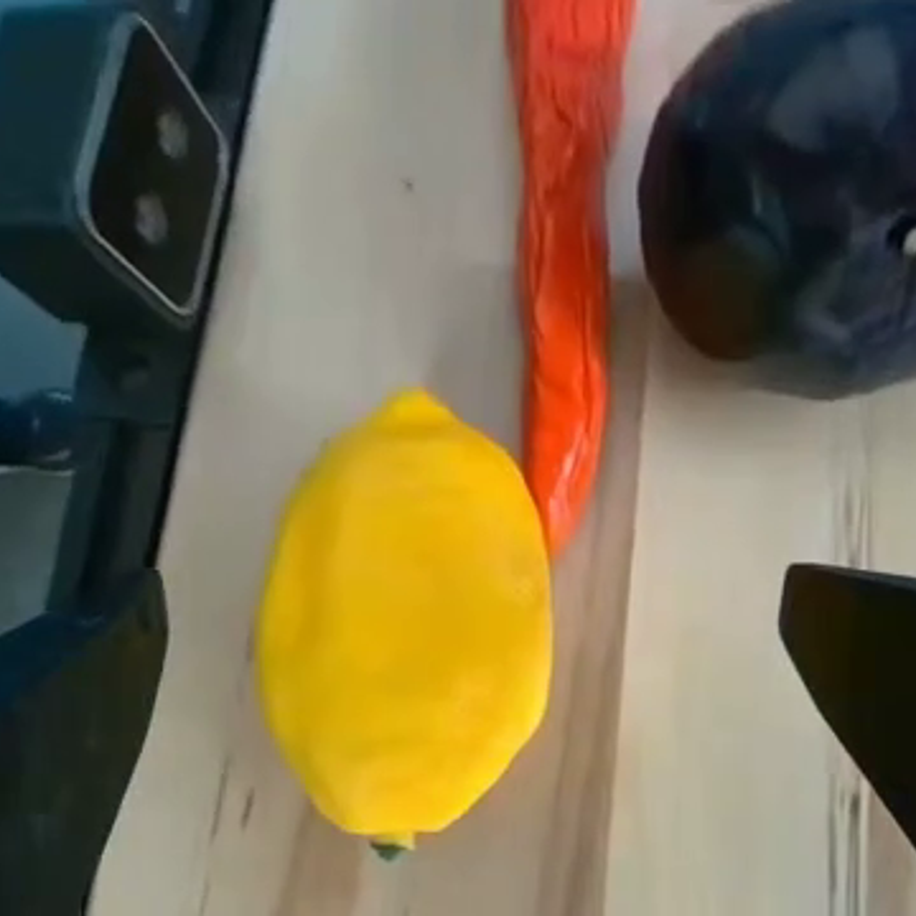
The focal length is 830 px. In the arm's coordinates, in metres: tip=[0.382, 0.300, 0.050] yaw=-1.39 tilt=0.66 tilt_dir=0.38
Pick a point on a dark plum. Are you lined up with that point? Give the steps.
Dark plum: pixel (858, 189)
Going straight down, the gripper lands at: (490, 610)
Offset right in the picture ≈ 0.055 m
Offset up in the picture ≈ 0.056 m
Picture right, in the arm's axes = (cos(yaw), sin(yaw)) = (cos(-1.39), sin(-1.39)) = (0.180, -0.984)
Picture up, in the arm's axes = (-sin(yaw), cos(yaw)) = (0.984, 0.180)
Move = offset right × picture right + offset up × picture up = 0.055 × (0.180, -0.984) + 0.056 × (0.984, 0.180) = (0.065, -0.044) m
New position = tip + move = (0.382, 0.300) + (0.065, -0.044) = (0.447, 0.256) m
Distance to move = √(0.065² + (-0.044)²) = 0.078 m
Lined up (within 0.02 m)? 0.078 ≥ 0.02, so no
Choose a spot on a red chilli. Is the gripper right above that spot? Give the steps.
Red chilli: pixel (571, 255)
Going straight down, the gripper lands at: (490, 610)
Offset right in the picture ≈ 0.016 m
Offset up in the picture ≈ 0.070 m
Picture right, in the arm's axes = (cos(yaw), sin(yaw)) = (cos(-1.39), sin(-1.39)) = (0.180, -0.984)
Picture up, in the arm's axes = (-sin(yaw), cos(yaw)) = (0.984, 0.180)
Move = offset right × picture right + offset up × picture up = 0.016 × (0.180, -0.984) + 0.070 × (0.984, 0.180) = (0.072, -0.003) m
New position = tip + move = (0.382, 0.300) + (0.072, -0.003) = (0.454, 0.297) m
Distance to move = √(0.072² + (-0.003)²) = 0.072 m
Lined up (within 0.02 m)? 0.072 ≥ 0.02, so no
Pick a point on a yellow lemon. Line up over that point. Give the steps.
Yellow lemon: pixel (405, 611)
Going straight down, the gripper lands at: (490, 610)
Offset right in the picture ≈ -0.012 m
Offset up in the picture ≈ -0.001 m
Picture right, in the arm's axes = (cos(yaw), sin(yaw)) = (cos(-1.39), sin(-1.39)) = (0.180, -0.984)
Picture up, in the arm's axes = (-sin(yaw), cos(yaw)) = (0.984, 0.180)
Move = offset right × picture right + offset up × picture up = -0.012 × (0.180, -0.984) + (-0.001) × (0.984, 0.180) = (-0.003, 0.012) m
New position = tip + move = (0.382, 0.300) + (-0.003, 0.012) = (0.379, 0.312) m
Distance to move = √((-0.003)² + 0.012²) = 0.012 m
Lined up to begin with (within 0.02 m)? 0.012 < 0.02, so yes
